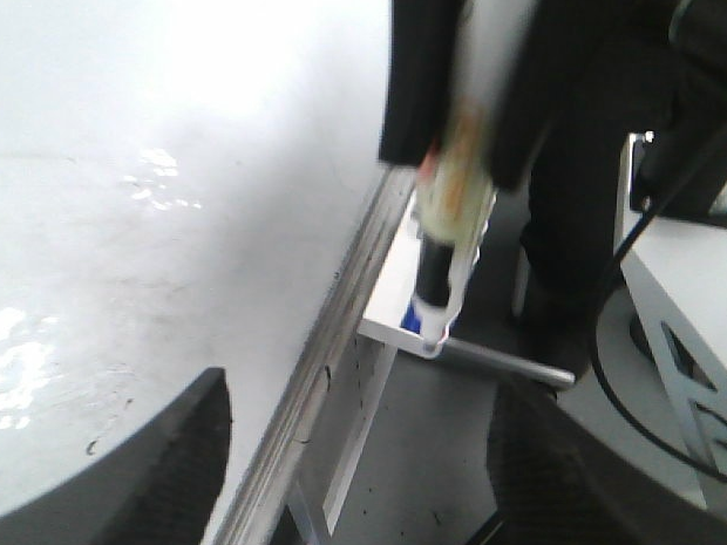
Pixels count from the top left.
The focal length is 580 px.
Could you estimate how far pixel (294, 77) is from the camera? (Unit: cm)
29 cm
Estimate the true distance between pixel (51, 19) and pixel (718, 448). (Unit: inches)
20 in
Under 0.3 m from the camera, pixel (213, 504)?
yes
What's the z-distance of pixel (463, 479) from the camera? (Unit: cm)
111 cm
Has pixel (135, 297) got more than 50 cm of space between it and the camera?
no
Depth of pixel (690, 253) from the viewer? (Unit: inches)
17 in
